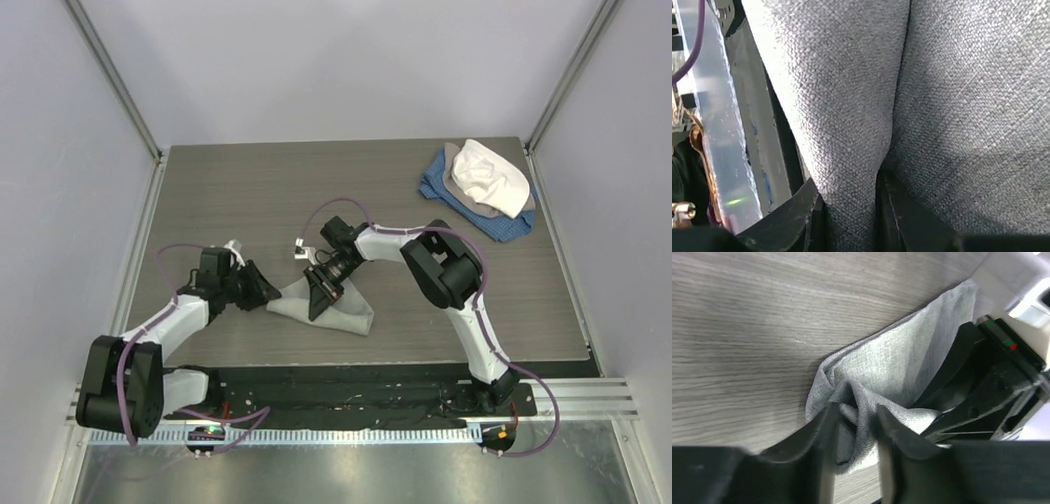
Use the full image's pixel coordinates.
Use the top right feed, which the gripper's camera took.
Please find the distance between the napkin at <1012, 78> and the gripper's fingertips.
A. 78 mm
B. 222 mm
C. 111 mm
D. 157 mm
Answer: A. 78 mm
